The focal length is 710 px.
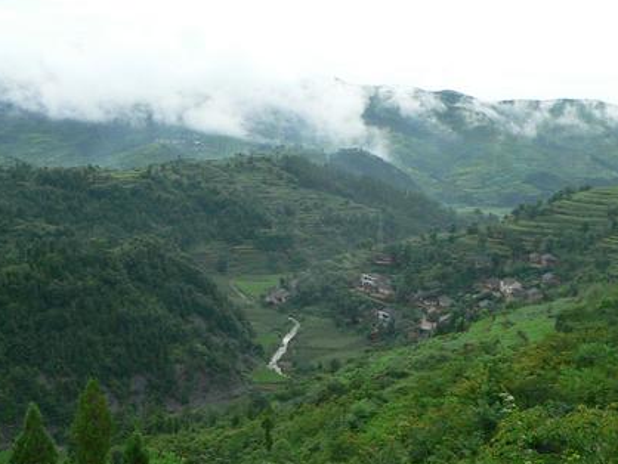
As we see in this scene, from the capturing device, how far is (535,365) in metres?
26.3

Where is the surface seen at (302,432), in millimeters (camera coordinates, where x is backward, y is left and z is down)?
(-39087, 379, 10994)

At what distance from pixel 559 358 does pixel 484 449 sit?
11.1 metres

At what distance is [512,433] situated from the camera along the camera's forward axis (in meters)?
9.66

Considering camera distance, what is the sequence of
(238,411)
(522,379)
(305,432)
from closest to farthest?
(522,379) → (305,432) → (238,411)

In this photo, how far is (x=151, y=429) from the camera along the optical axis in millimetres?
68582

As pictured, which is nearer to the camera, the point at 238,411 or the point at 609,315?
the point at 609,315

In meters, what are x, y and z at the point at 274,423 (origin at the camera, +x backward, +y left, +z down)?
(-47.24, 2.32, 12.72)

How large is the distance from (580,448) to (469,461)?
114 inches

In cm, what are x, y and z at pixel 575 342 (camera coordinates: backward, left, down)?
(-2911, -1067, 443)

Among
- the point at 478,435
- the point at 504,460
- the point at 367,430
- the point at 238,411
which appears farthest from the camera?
the point at 238,411

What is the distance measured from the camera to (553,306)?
64.7 meters

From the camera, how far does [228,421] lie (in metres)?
62.7

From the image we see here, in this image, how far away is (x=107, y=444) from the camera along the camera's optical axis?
1491 inches

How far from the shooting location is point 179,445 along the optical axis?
48983 mm

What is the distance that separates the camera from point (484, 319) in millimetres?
71864

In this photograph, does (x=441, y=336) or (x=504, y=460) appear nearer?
(x=504, y=460)

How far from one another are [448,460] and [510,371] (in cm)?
933

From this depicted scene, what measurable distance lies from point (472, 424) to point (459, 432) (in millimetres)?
448

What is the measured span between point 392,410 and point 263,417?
20.0 metres

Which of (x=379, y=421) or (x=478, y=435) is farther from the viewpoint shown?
(x=379, y=421)

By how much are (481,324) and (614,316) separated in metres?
30.5

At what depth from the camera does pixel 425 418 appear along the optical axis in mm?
25456
